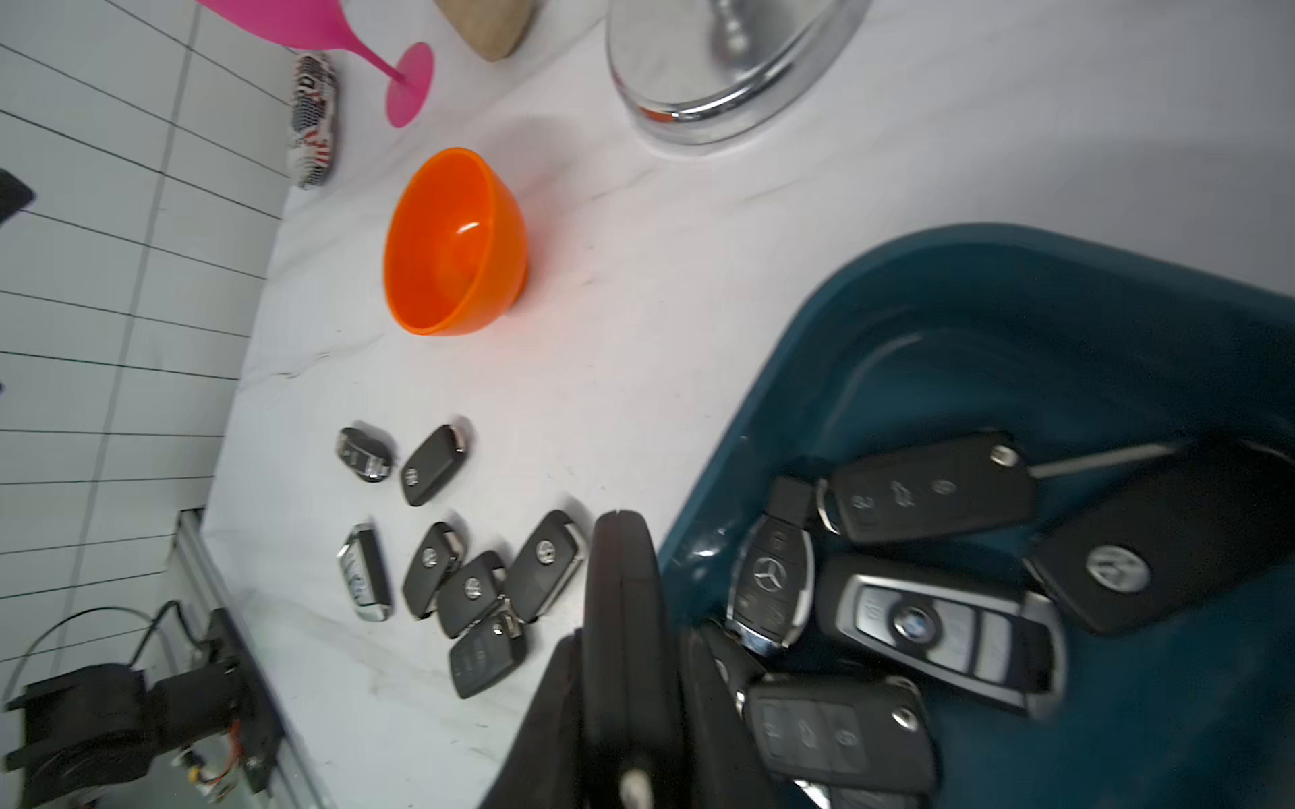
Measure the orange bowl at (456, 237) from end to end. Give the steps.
True span: about 11.2 cm
Endpoints: (455, 148), (455, 334)
Apparent span = 334 - 148 = 186 px
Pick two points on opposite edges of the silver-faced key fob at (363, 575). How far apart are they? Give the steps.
True span: about 7.3 cm
Endpoints: (352, 529), (375, 620)
Apparent span = sqrt((375 - 352)^2 + (620 - 529)^2) = 94 px
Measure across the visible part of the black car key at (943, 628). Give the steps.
True span: about 3.5 cm
Endpoints: (928, 676), (961, 576)
Apparent span = sqrt((961 - 928)^2 + (676 - 576)^2) = 105 px
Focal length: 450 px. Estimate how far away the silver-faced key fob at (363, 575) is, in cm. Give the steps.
Distance = focal length * true span / apparent span = 450 * 7.3 / 94 = 34.9 cm
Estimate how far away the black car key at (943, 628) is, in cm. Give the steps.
Distance = focal length * true span / apparent span = 450 * 3.5 / 105 = 15.0 cm
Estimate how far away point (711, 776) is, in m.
0.062
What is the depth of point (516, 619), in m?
0.278
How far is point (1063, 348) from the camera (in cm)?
15.9
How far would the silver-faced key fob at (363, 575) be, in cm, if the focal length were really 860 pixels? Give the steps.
Distance = focal length * true span / apparent span = 860 * 7.3 / 94 = 66.8 cm
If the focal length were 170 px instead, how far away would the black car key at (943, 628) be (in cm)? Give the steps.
Distance = focal length * true span / apparent span = 170 * 3.5 / 105 = 5.7 cm
